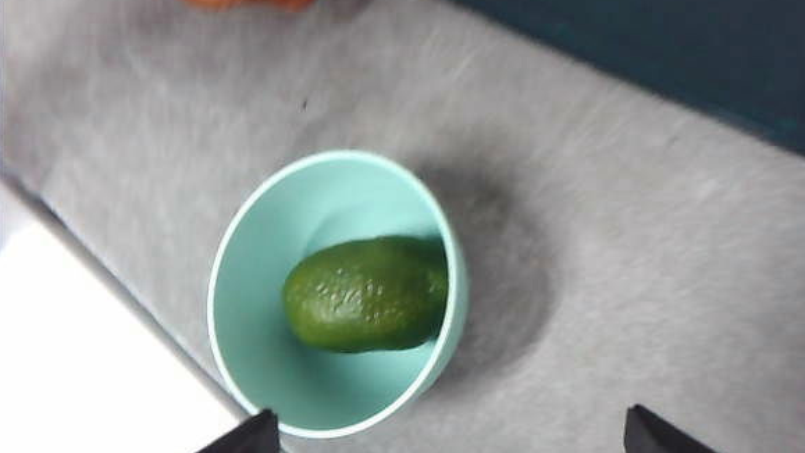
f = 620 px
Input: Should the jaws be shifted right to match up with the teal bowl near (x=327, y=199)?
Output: no
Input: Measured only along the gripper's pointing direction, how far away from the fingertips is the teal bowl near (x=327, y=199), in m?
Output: 0.187 metres
